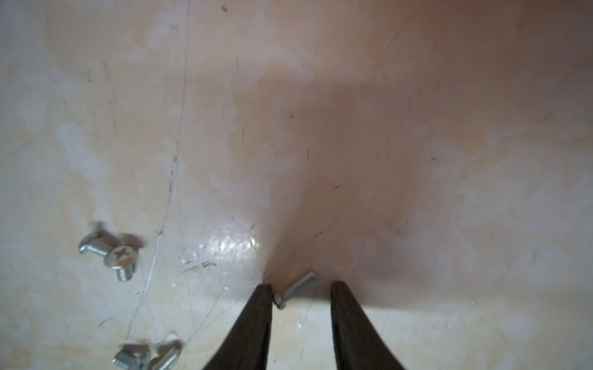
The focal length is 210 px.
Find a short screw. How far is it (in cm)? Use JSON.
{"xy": [91, 243], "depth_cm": 9.2}
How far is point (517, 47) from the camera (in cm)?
7.1
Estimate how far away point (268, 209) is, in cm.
9.0
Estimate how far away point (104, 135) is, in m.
0.09
